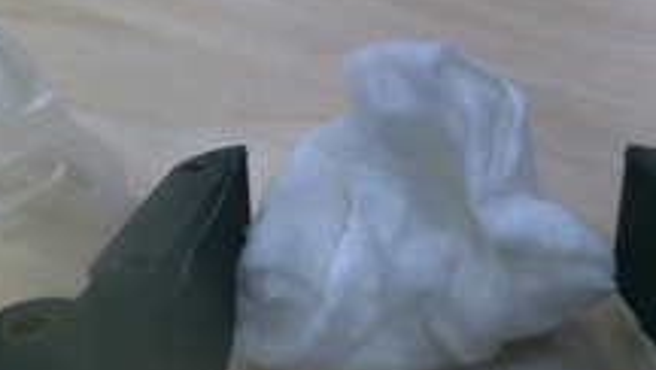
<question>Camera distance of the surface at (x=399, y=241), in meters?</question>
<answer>Close to 0.093 m.</answer>
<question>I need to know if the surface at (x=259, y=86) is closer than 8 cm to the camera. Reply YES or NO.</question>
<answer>NO</answer>
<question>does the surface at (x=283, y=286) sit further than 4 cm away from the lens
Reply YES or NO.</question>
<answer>YES</answer>
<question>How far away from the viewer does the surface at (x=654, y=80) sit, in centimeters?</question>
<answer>Around 12.8 cm.</answer>
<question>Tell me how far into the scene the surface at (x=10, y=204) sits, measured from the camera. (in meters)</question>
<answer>It's about 0.127 m away.</answer>
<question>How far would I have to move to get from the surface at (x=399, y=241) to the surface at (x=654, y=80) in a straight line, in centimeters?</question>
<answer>Straight line: 7.2 cm.</answer>
